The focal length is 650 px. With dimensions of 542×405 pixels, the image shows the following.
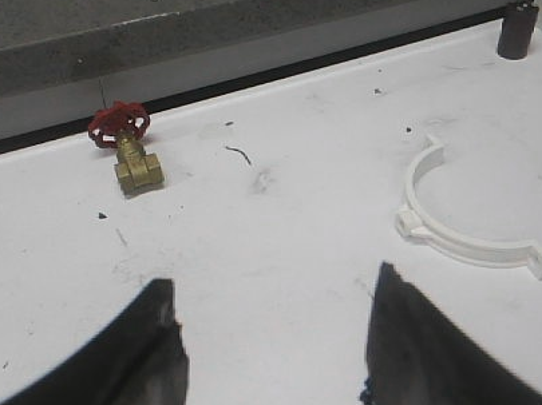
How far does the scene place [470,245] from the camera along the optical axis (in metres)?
0.451

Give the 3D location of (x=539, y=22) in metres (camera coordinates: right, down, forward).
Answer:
(0.285, -0.192, 0.688)

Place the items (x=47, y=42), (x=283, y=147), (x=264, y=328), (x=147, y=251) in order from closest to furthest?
1. (x=264, y=328)
2. (x=147, y=251)
3. (x=47, y=42)
4. (x=283, y=147)

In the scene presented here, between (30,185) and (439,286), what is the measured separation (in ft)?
1.079

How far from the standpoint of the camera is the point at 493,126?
22.47 inches

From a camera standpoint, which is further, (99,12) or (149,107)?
(149,107)

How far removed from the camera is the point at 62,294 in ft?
1.486

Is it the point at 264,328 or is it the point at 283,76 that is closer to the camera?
the point at 264,328

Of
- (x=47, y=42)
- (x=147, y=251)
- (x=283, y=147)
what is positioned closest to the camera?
(x=147, y=251)

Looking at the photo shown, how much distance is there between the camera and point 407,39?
682 millimetres

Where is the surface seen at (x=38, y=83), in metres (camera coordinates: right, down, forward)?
(-0.190, -0.098, 0.539)

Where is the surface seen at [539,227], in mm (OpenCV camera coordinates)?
(197, 18, 481)

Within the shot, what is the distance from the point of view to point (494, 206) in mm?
499

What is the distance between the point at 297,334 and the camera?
1.383 feet

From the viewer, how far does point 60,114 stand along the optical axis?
1.887ft

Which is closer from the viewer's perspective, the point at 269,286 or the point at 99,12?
the point at 269,286

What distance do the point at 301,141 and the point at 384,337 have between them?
45.8cm

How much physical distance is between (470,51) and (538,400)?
0.632m

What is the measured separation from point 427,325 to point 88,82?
0.513m

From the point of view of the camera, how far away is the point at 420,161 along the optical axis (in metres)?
0.513

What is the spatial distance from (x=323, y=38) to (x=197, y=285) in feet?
0.978

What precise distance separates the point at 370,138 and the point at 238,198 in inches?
5.22

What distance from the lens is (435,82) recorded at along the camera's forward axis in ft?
2.042
